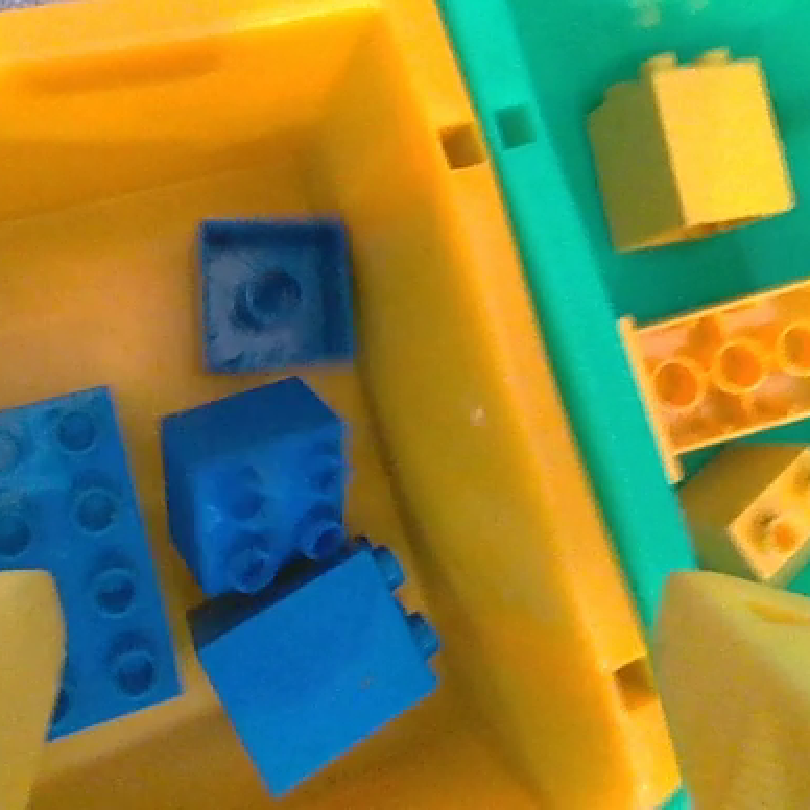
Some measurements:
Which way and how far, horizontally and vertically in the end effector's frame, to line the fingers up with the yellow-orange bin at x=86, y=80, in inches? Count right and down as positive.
(-2, -2)
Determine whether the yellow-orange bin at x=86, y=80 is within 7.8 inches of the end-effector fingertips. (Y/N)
Y
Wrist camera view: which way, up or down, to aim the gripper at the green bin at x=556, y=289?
up
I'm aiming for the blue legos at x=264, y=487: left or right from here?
left
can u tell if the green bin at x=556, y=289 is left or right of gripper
right
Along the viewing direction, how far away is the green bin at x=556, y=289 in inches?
5
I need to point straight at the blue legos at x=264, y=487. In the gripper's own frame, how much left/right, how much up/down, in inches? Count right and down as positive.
(-1, 1)
